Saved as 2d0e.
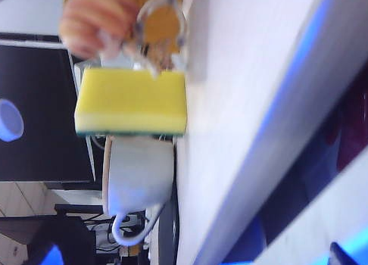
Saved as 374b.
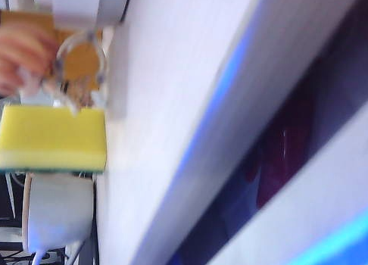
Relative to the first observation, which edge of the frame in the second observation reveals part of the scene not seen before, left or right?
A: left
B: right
B: right
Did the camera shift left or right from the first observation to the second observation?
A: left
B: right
B: right
